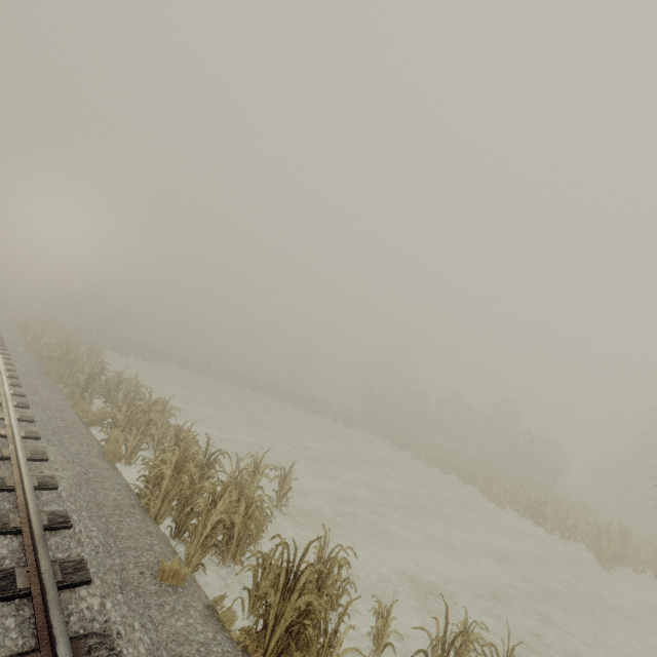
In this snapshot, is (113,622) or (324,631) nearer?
(113,622)

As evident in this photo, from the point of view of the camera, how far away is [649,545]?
1385cm

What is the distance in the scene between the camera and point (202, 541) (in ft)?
18.6

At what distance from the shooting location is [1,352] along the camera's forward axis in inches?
573

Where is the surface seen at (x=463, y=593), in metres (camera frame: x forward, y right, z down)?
(8.54, 3.51, 6.90)

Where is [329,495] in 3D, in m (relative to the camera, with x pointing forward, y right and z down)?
(13.06, 0.02, 6.63)

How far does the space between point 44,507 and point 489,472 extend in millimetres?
22690

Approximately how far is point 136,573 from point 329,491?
10.1 m

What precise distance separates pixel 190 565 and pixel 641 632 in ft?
40.8

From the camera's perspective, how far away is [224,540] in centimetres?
607

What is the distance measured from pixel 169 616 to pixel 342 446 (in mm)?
22413

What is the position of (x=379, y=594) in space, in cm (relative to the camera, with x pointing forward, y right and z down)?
(742, 115, 602)

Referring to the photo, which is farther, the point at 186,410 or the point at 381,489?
the point at 186,410

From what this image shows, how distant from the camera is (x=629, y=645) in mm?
8359

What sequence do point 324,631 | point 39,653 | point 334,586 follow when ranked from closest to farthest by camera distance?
point 39,653
point 324,631
point 334,586

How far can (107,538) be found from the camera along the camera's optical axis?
15.9 ft

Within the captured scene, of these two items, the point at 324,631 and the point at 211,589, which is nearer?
the point at 324,631

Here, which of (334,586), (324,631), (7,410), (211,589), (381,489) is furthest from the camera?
(381,489)

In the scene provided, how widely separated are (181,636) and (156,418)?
8.31 meters

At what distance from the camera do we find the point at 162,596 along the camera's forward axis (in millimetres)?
4176

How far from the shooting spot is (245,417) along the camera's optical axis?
981 inches
